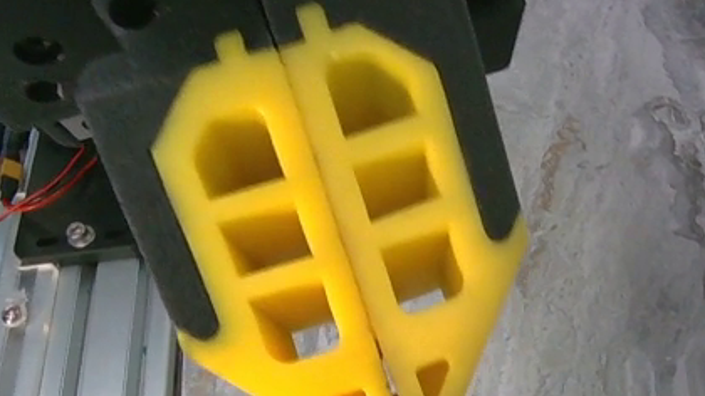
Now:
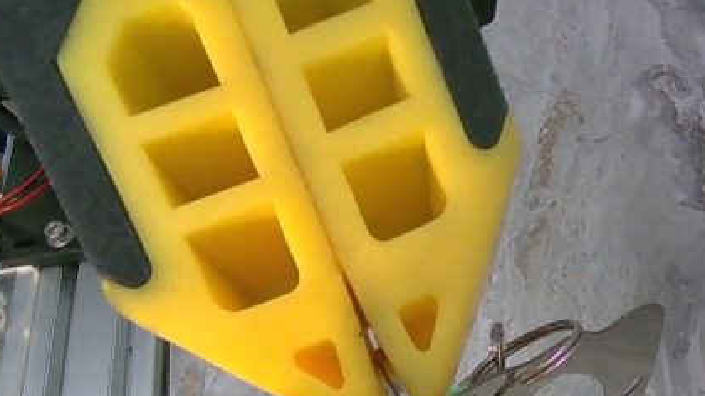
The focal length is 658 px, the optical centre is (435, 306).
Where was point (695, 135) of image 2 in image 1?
[691, 166]
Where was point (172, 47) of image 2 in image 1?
[245, 140]
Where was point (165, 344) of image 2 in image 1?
[178, 346]
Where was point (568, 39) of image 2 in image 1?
[574, 67]
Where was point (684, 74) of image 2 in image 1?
[683, 107]
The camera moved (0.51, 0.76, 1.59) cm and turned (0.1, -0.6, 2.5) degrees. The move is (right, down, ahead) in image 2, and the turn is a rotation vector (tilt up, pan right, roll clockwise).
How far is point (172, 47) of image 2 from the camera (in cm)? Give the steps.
Same point in image 1: (245, 140)
Lens distortion: small
Without the rotation = (245, 140) rotated by (-0.1, 0.6, -2.5) degrees = (246, 150)
Shift in y = 150 - 47 = 103 px
Pixels from centre = 150 - 306 = -156 px
Depth = (focal length * move down - pixels from centre * move ahead) / shift = (658 * 0.76 - (-156) * 1.59) / 103 = (500.08 - (-248.04)) / 103 = 748.12 / 103 = 7.3 cm
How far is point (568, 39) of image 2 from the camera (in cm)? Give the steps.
Same point in image 1: (574, 67)
Lens distortion: small
Without the rotation = (574, 67) rotated by (-0.1, 0.6, -2.5) degrees = (571, 62)
Shift in y = 62 - 39 = 23 px
Pixels from centre = 62 - 306 = -244 px
Depth = (focal length * move down - pixels from centre * move ahead) / shift = (658 * 0.76 - (-244) * 1.59) / 23 = (500.08 - (-387.96)) / 23 = 888.04 / 23 = 38.6 cm
